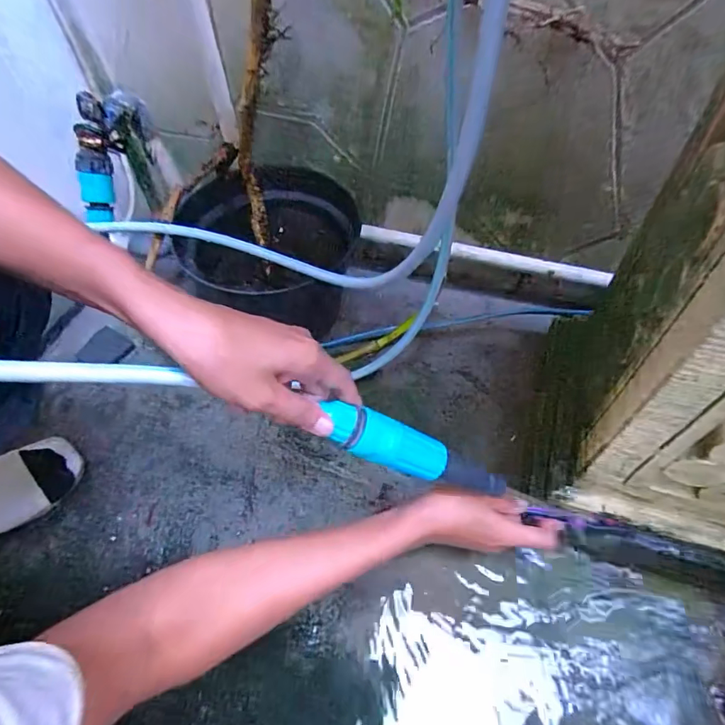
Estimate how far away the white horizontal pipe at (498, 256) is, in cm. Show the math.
Edge pixels: (360, 231), (610, 282)
Physical span ~ 35.9 cm
Span in the image = sqrt((610 - 360)**2 + (282 - 231)**2) = 255 px
Focal length ~ 450 px
Distance from the camera = focal length * physical span / span in the image = 450 * 35.9 / 255 = 63.4 cm
